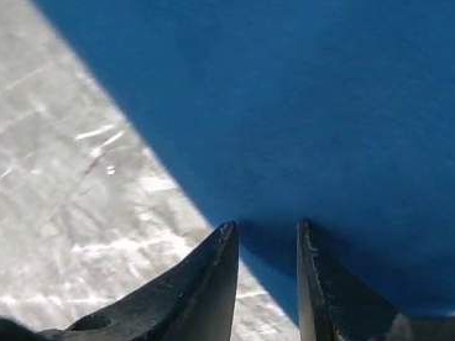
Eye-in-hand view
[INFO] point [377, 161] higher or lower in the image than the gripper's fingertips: higher
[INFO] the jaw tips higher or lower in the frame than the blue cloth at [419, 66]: lower
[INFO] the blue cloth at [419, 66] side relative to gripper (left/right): right
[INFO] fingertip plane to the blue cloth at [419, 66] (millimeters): 12
